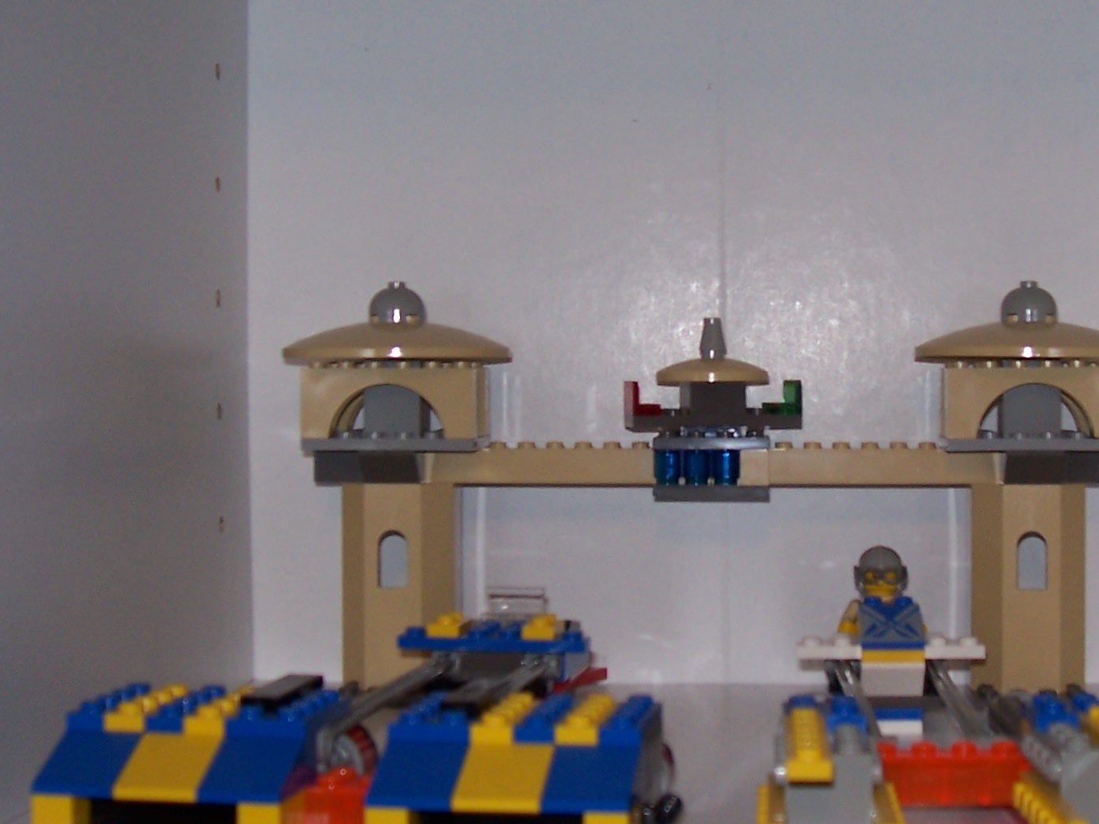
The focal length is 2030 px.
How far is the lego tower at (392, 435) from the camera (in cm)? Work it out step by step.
Edge pixels: (402, 284), (364, 684)
Physical size ≈ 11.2 cm
Apparent size = √((402 - 364)² + (684 - 284)²) = 402 px
Distance = focal length × physical size / apparent size = 2030 × 11.2 / 402 = 56.6 cm
